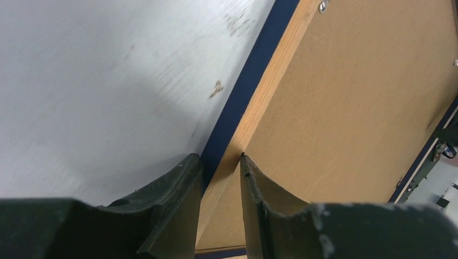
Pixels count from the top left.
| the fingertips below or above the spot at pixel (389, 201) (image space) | Above. |
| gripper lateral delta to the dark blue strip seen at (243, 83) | Right 1.5 cm. |
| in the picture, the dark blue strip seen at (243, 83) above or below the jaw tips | Above. |
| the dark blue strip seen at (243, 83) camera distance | 14.2 cm. |
